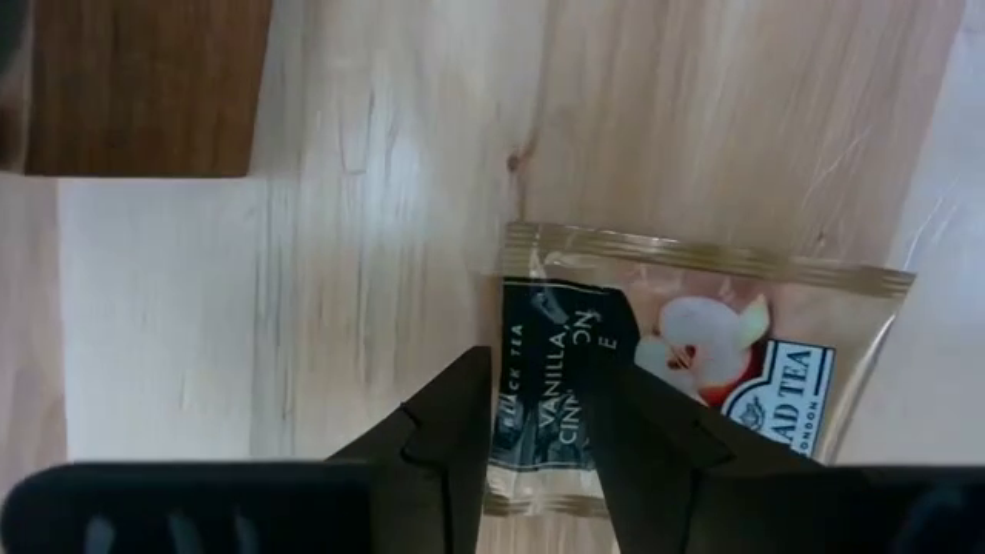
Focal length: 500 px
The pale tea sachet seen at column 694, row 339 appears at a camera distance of 9 cm.
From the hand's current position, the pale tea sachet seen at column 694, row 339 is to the right.
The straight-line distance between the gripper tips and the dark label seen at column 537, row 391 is 2 cm.
